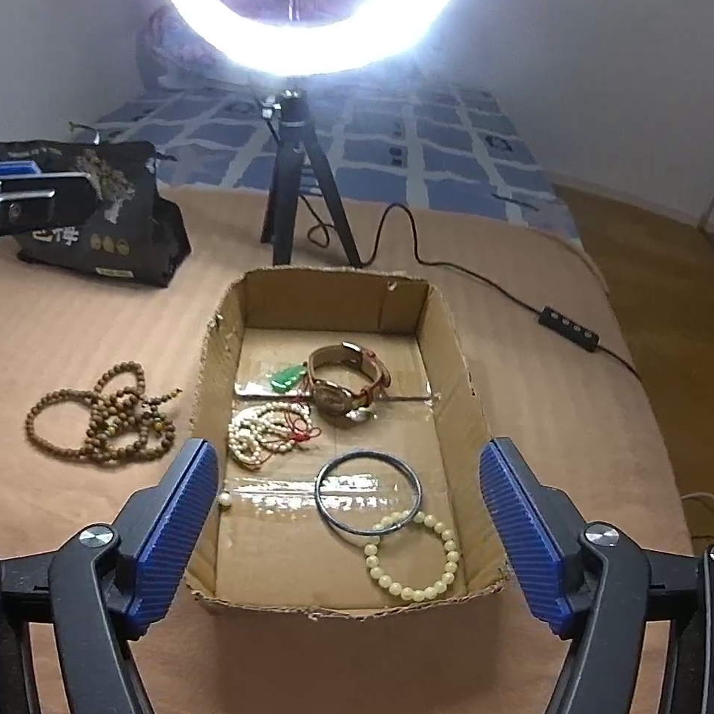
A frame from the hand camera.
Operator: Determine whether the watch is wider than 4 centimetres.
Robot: yep
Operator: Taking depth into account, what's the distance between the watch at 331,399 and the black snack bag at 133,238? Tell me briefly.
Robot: ~24.8 centimetres
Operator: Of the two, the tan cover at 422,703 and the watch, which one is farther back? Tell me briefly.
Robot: Farther: the watch
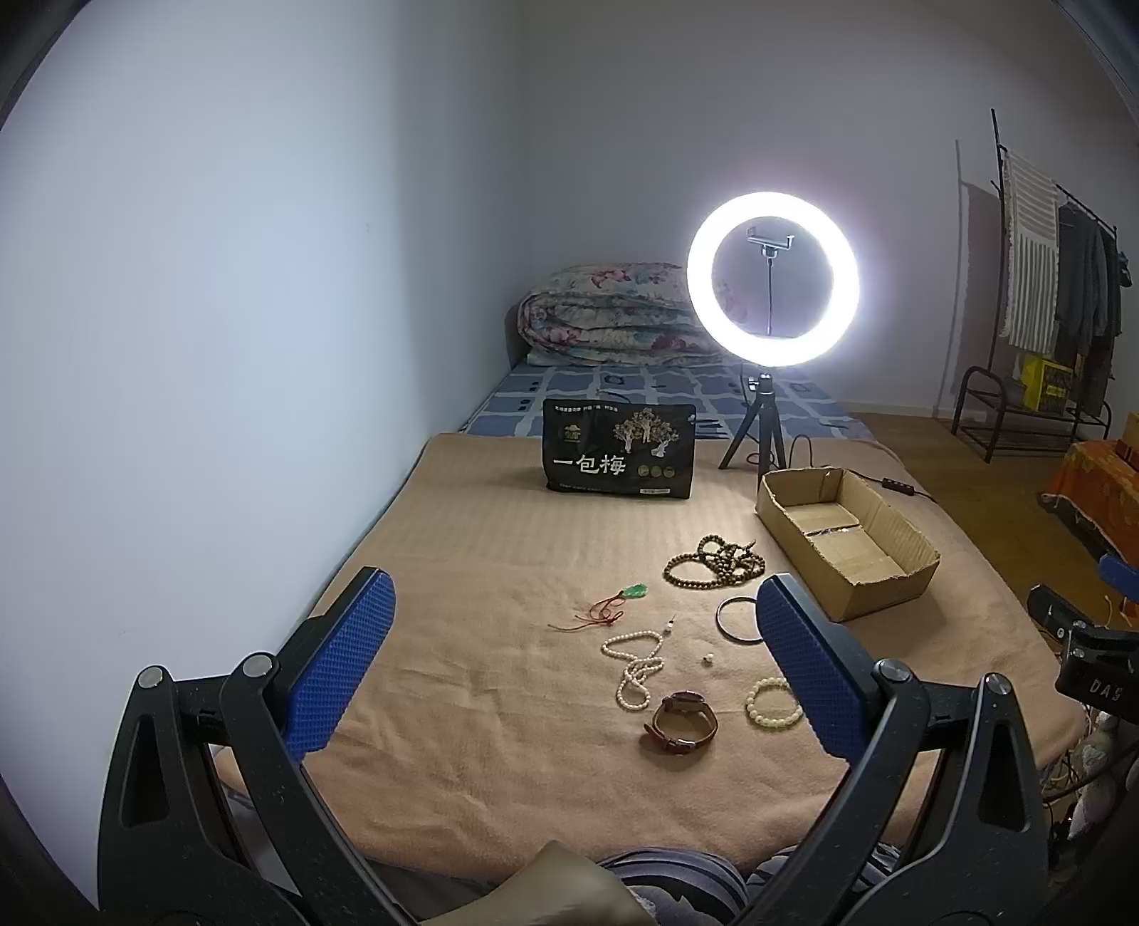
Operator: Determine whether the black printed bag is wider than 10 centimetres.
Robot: yep
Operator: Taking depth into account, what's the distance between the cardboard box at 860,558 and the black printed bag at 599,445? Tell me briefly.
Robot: ~42.9 centimetres
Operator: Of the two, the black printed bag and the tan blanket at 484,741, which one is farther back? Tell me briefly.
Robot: Farther: the black printed bag
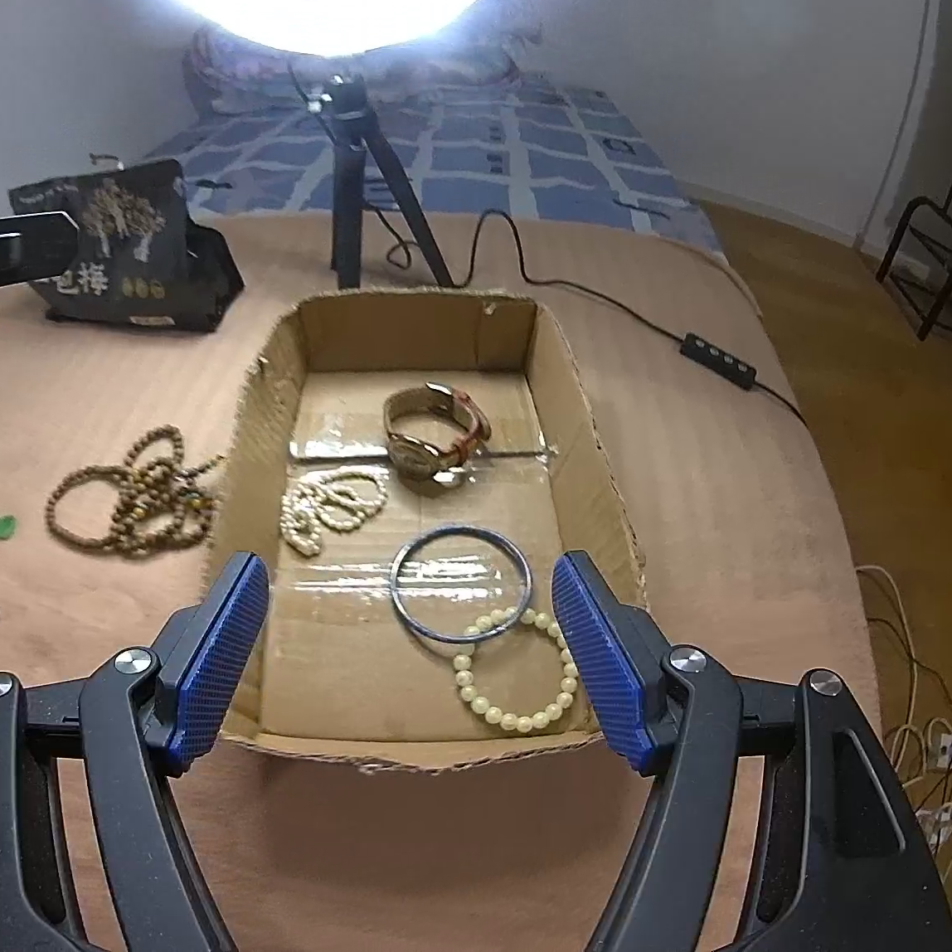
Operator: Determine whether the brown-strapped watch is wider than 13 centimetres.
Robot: nope
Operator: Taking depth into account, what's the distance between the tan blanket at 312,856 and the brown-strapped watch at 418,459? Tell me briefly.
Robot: ~21.6 centimetres
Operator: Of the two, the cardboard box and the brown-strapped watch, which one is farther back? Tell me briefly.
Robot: Farther: the brown-strapped watch
